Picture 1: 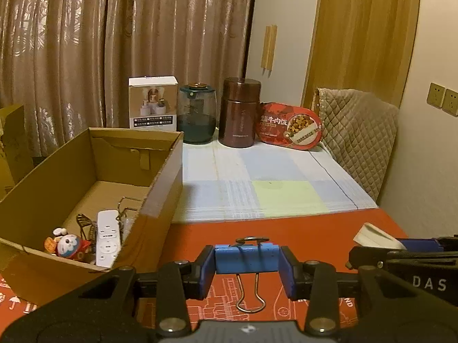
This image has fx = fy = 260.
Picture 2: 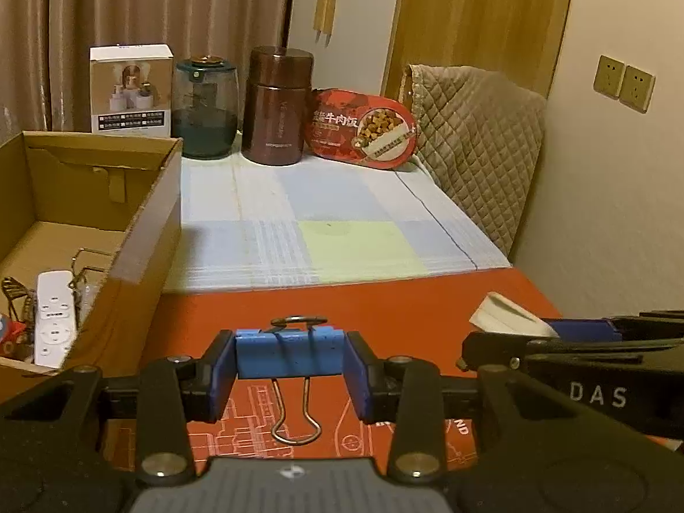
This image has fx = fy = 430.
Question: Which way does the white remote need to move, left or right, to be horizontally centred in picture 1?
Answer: right

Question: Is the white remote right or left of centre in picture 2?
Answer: left

